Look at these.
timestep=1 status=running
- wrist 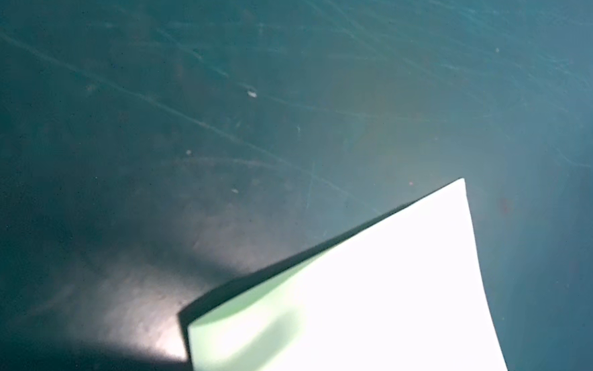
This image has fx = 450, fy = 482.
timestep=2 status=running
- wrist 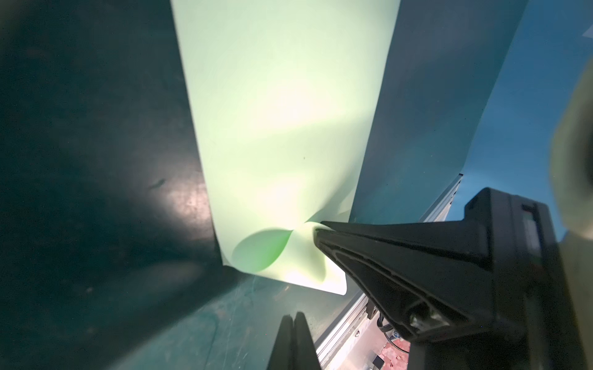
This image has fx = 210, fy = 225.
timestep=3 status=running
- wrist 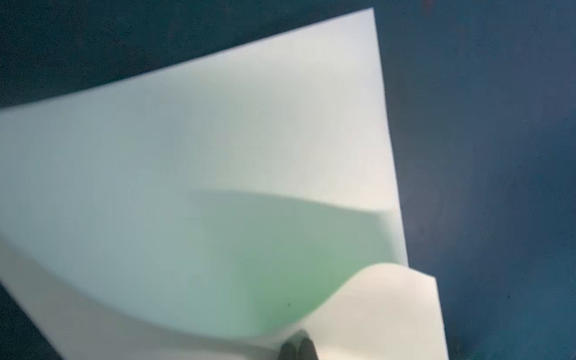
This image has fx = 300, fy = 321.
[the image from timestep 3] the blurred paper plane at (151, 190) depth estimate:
0.07 metres
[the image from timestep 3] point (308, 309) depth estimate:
0.10 metres
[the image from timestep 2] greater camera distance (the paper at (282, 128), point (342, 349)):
Point (342, 349)
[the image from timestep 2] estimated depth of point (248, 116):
0.07 metres
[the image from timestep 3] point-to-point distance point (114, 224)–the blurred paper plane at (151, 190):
0.01 metres
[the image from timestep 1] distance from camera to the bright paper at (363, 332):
0.13 metres
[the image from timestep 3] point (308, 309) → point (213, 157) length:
0.06 metres
